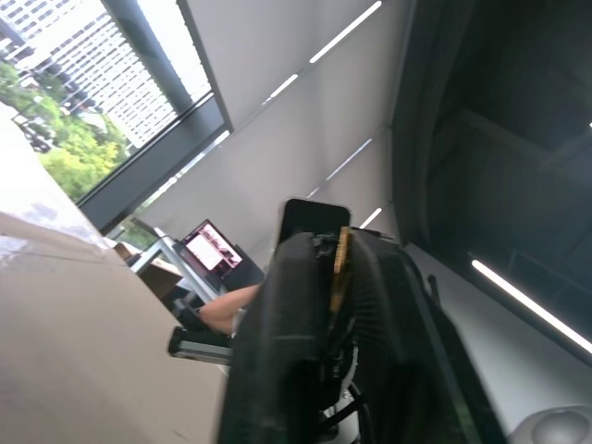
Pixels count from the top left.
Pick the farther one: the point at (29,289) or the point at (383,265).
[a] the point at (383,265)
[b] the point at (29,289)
[b] the point at (29,289)
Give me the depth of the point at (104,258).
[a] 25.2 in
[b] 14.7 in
[a] 25.2 in
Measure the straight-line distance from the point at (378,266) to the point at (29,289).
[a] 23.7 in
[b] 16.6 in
[b] 16.6 in
